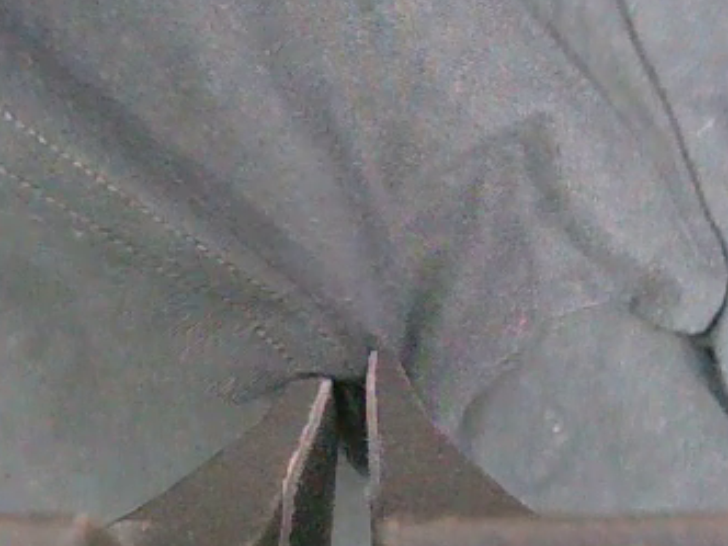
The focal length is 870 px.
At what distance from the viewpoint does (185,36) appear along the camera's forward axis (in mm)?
158

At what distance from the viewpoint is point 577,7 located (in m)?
0.167

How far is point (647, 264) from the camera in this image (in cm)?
16.7

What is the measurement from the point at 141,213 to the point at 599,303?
9.1cm

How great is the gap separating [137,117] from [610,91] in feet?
0.299

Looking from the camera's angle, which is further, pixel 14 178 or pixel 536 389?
pixel 536 389

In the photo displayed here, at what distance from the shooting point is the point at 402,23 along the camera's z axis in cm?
16.0

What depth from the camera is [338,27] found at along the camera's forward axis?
161 mm

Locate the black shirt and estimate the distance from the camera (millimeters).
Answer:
[334,51], 162 millimeters

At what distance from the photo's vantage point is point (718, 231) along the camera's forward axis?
0.174 metres

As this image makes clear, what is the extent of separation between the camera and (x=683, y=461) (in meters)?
0.186

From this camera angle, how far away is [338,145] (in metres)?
0.165

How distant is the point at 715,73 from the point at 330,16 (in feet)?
0.256

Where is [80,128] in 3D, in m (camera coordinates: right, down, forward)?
(-0.052, -0.026, 0.158)

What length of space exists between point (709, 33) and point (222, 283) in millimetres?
108

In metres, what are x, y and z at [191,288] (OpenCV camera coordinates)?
(-0.032, 0.003, 0.164)

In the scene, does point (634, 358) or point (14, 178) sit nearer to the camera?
point (14, 178)
